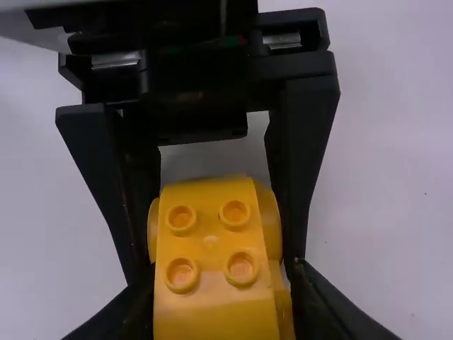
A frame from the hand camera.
From the wrist cam's viewpoint, getting the tool on the small orange-yellow block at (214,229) means going up.
The camera depth at the small orange-yellow block is three inches.
